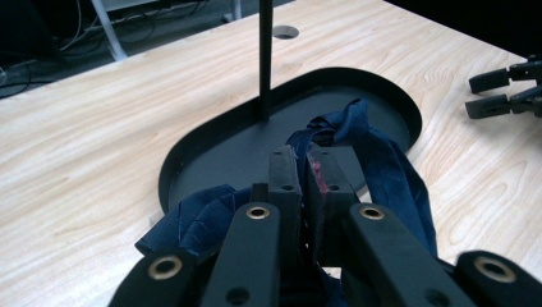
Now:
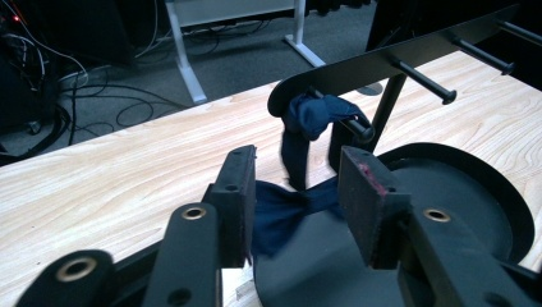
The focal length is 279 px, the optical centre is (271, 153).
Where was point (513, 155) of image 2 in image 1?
[414, 75]
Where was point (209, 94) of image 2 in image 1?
hidden
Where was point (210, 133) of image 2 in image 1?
[122, 87]
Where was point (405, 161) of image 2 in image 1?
[318, 89]
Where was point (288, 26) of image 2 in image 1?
[226, 5]
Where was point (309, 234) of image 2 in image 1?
[224, 161]
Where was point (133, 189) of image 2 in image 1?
[35, 147]
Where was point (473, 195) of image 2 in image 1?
[378, 110]
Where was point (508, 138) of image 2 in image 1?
[410, 63]
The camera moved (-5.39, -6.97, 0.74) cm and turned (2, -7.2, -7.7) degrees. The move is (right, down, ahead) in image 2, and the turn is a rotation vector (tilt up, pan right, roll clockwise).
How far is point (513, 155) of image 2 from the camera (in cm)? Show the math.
In image 1: (414, 75)
Lens distortion: small
With the camera's turn undone = (414, 75) rotated by (-2, 7.2, 7.7) degrees = (470, 103)
Shift in y = 103 − 155 = -52 px
Pixels from centre = 103 − 153 = -50 px
Depth = (focal length × move down − pixels from centre × move ahead) / shift = (279 × (-6.97) − (-50) × 0.74) / (-52) = (-1944.63 − (-37)) / (-52) = -1907.63 / (-52) = 36.7 cm
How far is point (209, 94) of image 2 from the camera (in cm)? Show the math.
In image 1: hidden, so can't triangulate
Depth ≈ 142.2 cm
